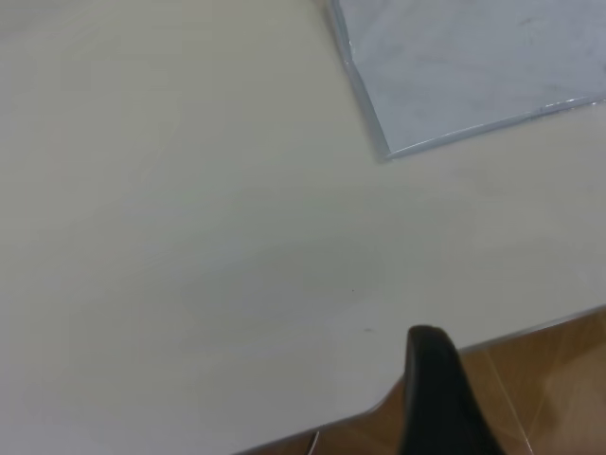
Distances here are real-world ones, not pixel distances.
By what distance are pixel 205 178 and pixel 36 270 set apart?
0.169 m

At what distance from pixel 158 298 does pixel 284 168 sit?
0.167 metres

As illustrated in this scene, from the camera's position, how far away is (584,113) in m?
0.563

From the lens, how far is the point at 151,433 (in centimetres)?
45.2

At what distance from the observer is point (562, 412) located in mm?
1184

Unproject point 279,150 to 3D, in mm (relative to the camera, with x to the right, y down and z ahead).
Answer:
(-29, -82, 560)

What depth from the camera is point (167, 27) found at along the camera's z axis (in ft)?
2.073

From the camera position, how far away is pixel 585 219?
0.516 m

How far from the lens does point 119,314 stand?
496 millimetres

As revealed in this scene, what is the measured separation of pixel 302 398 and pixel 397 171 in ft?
0.742

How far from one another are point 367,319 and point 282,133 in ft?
0.671

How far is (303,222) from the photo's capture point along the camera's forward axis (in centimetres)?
52.7

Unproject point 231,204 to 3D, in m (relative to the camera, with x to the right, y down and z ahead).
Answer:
(-0.072, -0.028, 0.537)

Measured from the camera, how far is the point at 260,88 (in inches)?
23.31

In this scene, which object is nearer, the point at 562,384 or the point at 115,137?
the point at 115,137

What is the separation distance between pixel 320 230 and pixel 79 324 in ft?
0.725

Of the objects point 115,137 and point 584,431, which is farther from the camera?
point 584,431

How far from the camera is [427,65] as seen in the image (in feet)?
1.948

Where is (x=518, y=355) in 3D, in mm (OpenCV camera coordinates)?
(443, 258, 1239)

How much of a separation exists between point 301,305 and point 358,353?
2.44 inches

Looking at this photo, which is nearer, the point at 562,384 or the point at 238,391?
the point at 238,391
